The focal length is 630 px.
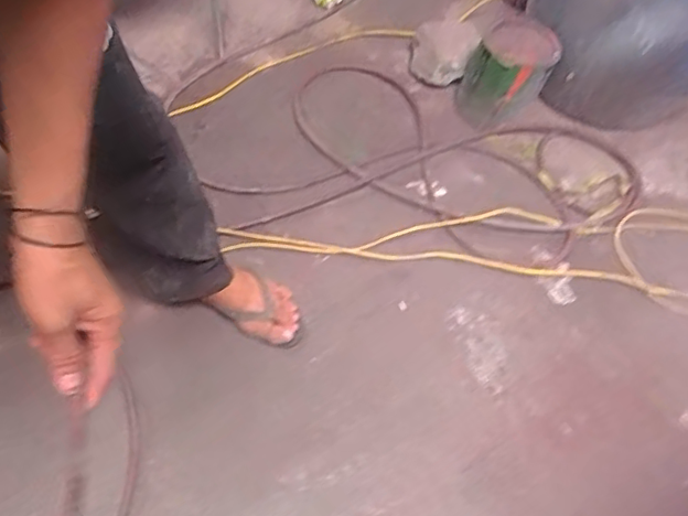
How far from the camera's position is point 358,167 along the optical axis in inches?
52.93

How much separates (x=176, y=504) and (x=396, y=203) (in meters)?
0.724

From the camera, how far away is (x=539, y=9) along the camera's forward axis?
1382 millimetres

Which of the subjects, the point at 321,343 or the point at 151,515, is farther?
the point at 321,343

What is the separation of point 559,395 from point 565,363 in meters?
0.066

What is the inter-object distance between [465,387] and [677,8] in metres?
0.781

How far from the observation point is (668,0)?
1.206m

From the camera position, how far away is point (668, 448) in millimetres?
1076

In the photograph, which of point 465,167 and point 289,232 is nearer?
point 289,232

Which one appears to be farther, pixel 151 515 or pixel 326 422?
pixel 326 422

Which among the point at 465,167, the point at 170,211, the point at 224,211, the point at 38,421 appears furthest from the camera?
the point at 465,167

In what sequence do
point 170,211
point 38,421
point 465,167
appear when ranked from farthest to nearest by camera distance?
point 465,167 > point 38,421 > point 170,211

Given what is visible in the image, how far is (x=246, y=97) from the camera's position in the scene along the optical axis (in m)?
1.404

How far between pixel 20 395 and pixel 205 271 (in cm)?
37.7

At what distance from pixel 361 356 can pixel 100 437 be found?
0.458 metres

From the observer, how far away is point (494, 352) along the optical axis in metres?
1.171

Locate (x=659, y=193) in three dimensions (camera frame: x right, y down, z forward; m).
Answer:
(0.679, -0.138, 1.448)

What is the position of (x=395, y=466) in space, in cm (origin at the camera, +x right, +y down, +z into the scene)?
(8.1, 33.8, 101.8)

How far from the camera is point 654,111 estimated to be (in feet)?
4.396

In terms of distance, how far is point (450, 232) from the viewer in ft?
4.287

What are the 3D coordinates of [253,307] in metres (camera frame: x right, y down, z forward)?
(-0.161, 0.087, 1.090)

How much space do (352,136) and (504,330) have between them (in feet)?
1.722

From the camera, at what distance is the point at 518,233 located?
132.2 cm
